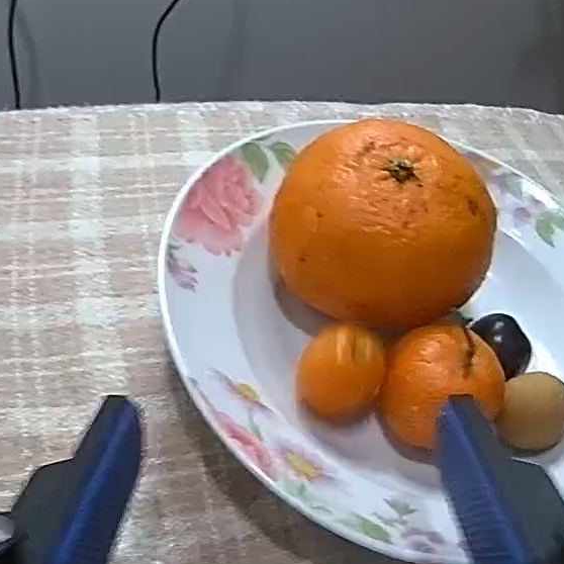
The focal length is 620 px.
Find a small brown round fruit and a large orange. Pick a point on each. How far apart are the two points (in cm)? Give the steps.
Small brown round fruit: at (535, 416), depth ≈ 17.4 cm
Large orange: at (383, 220), depth ≈ 17.2 cm
Offset in the image plane ≈ 7.6 cm
Depth offset = 17.4 - 17.2 = 0.2 cm
Distance = √(offset in the image plane² + depth offset²) = √(7.6² + 0.2²) = 7.6 cm
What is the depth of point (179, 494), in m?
0.16
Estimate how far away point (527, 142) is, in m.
0.34
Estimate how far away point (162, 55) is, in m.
0.46
